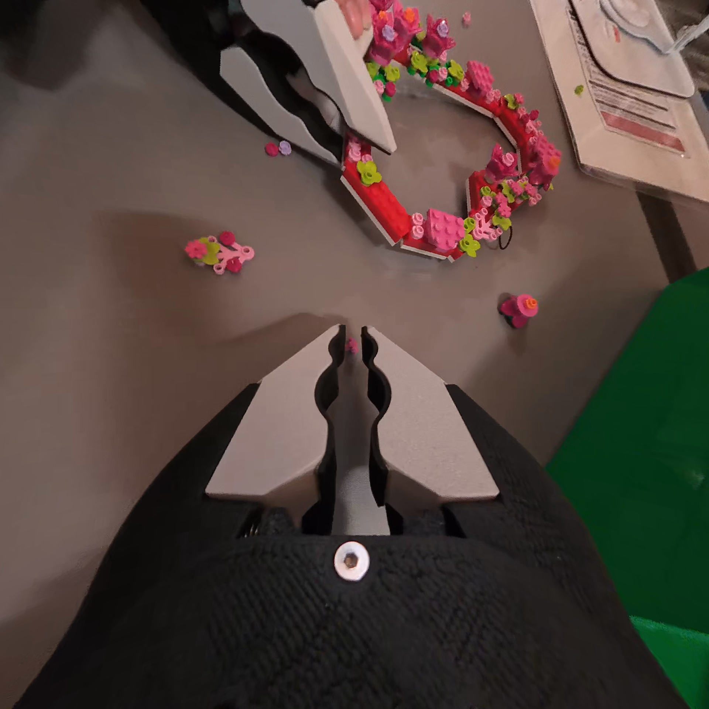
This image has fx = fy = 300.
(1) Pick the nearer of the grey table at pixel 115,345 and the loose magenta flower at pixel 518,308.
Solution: The grey table.
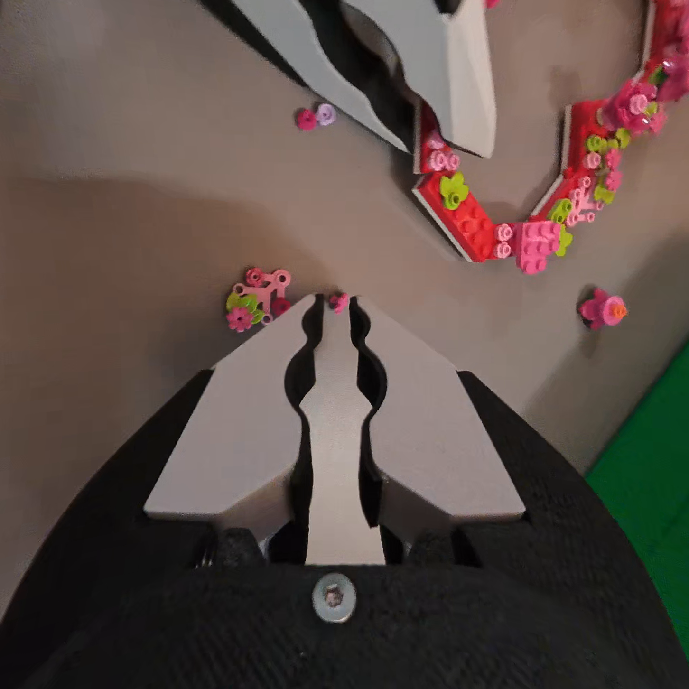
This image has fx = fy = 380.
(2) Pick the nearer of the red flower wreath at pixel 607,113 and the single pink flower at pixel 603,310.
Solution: The red flower wreath.
